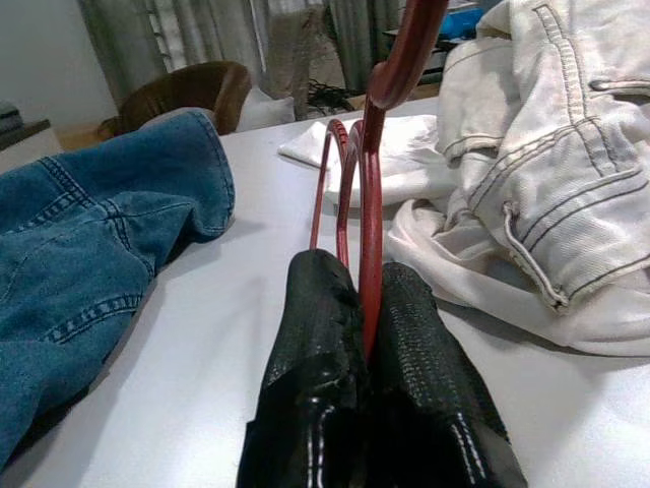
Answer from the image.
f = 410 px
Prompt: please estimate depth for the surface at [124, 322]
I need it in cm. Digits only.
Response: 24.4

Prompt: Depth-wise, the surface at [488, 51] or the surface at [558, 50]: which comes first?
Response: surface at [558, 50]

Prompt: Need depth of the surface at [219, 327] from the camera. I need it in cm. Digits only.
Response: 25.6

Prompt: Which one is more distant from the lens: the surface at [17, 327] or the surface at [574, 379]?
Response: surface at [17, 327]

Prompt: For this image, determine the depth of the surface at [609, 261]. I need it in cm. Digits only.
Response: 15.1

Prompt: Roughly how far is the surface at [609, 261] from the surface at [574, 379] in the actual scene? I need it in cm. Digits only.
Response: 6.1

